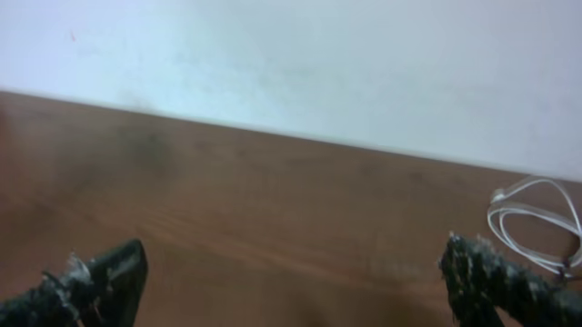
(1) What's the as-the-crow-flies distance from the spot at (269, 305) to the spot at (559, 265)? Measure in millimeters.
Solution: Around 368 mm, point to point.
(2) For my depth test, please say which of the spot at (559, 265) and the spot at (474, 81) is the farther object.
Solution: The spot at (474, 81), I'd say.
(3) I'd like to know how much farther the spot at (228, 120) is than the spot at (263, 242) from where the camera is. Measure in millimeters.
Solution: Approximately 294 mm.
(4) Which of these is closer to the viewer: the spot at (269, 305) or the spot at (88, 271)?
Solution: That's the spot at (88, 271).
(5) Please compute the straight-line distance between the spot at (88, 271) and the spot at (474, 81). Measure in millimeters.
Solution: I get 608 mm.
